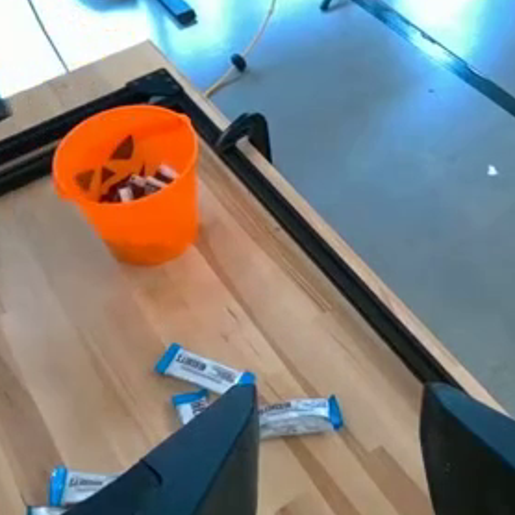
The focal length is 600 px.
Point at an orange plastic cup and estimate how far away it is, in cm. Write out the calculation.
Pixel: (145, 228)
Opposite edges: (125, 106), (125, 260)
Apparent size = 260 - 106 = 154 px
Actual size ~ 16.8 cm
Depth = focal length * actual size / apparent size = 600 * 16.8 / 154 = 65.5 cm
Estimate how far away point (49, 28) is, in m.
2.52
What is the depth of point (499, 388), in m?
1.51
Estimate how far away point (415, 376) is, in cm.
58.4
